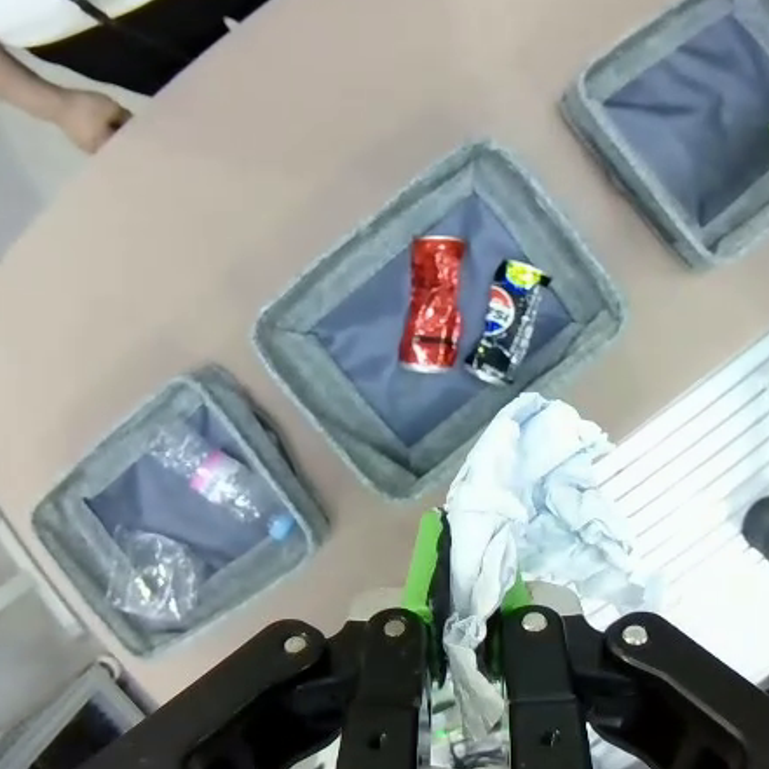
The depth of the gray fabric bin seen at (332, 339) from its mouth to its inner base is 6.7 cm.
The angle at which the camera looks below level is 79°.
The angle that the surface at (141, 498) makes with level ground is 1°.
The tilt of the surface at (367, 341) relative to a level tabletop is 1°.
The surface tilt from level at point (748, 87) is 1°.
